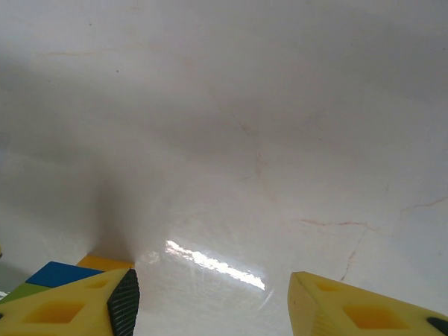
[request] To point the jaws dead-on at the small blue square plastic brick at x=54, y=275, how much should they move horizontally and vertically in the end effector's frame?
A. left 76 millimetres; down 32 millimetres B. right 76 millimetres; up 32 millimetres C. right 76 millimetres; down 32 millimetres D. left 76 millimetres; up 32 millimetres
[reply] A. left 76 millimetres; down 32 millimetres
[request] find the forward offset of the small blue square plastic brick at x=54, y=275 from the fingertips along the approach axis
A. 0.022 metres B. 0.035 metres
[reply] B. 0.035 metres
